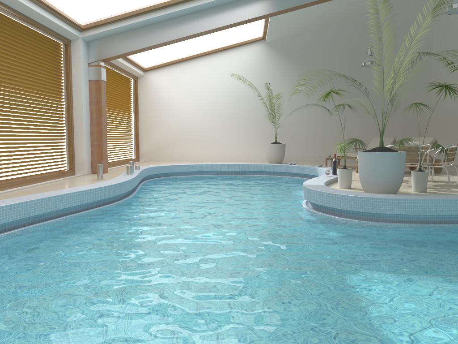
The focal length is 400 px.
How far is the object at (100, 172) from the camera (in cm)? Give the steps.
Opposite edges: (99, 163), (100, 180)
Actual size ≈ 33.1 cm
Apparent size = √((100 - 99)² + (180 - 163)²) = 17 px
Distance from the camera = focal length · actual size / apparent size = 400 · 33.1 / 17 = 778.8 cm
